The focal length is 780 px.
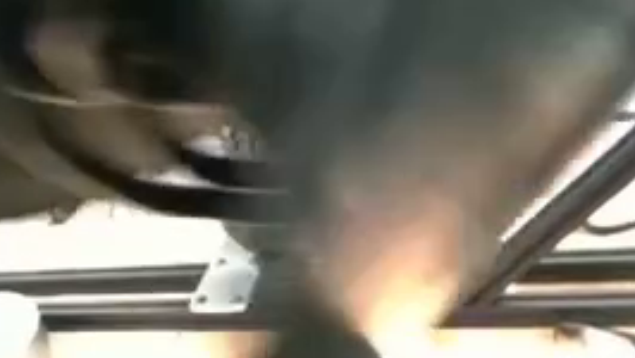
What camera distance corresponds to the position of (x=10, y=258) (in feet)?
2.586

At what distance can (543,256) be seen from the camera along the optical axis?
0.559 m

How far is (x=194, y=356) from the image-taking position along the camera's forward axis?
0.605m

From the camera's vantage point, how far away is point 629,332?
527 millimetres

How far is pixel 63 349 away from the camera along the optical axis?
644mm

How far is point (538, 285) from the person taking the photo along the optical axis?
59.3 centimetres

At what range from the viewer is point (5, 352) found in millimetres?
571

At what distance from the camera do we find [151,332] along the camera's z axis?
0.644 m
